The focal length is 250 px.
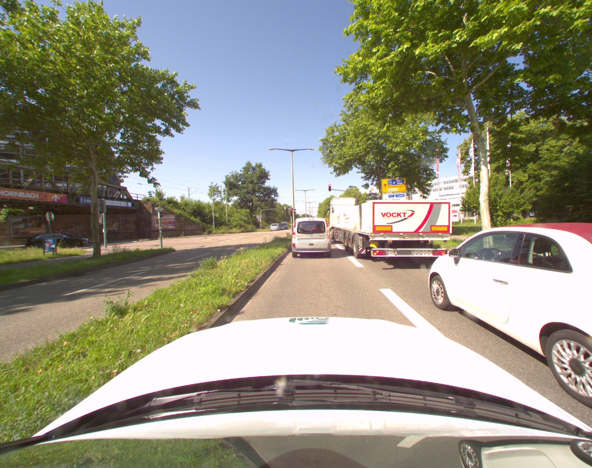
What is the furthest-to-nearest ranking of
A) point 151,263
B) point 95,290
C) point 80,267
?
1. point 151,263
2. point 80,267
3. point 95,290

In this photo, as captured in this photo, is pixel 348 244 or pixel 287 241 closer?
pixel 348 244

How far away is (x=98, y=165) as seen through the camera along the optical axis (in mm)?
14489

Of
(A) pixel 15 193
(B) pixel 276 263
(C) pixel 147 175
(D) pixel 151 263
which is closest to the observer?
(B) pixel 276 263

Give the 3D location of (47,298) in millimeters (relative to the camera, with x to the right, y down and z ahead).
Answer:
(-6242, 1586, 6628)

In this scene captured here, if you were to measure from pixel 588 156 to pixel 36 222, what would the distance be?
56.7m

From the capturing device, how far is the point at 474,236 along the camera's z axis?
3.65 meters

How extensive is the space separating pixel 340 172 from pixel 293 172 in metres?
7.66

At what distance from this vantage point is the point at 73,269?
1048cm

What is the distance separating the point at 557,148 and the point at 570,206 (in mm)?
13982

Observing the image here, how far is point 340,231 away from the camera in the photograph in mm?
15360

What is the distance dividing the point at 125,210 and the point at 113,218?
2.57 m

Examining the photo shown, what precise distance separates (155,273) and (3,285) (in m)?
4.03

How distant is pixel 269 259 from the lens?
29.2 feet

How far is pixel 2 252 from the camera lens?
63.0 feet

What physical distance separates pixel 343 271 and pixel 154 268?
7.75 meters

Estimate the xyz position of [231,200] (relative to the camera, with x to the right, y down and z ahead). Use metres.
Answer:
(-19.51, -10.14, 76.21)

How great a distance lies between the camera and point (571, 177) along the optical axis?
1207 centimetres

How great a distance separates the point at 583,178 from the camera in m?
10.9

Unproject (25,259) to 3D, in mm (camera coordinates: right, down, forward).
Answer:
(-15854, 1420, 15422)

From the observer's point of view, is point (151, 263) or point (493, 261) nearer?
point (493, 261)

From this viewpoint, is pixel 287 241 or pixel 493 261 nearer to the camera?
pixel 493 261

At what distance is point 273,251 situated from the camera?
1103 cm
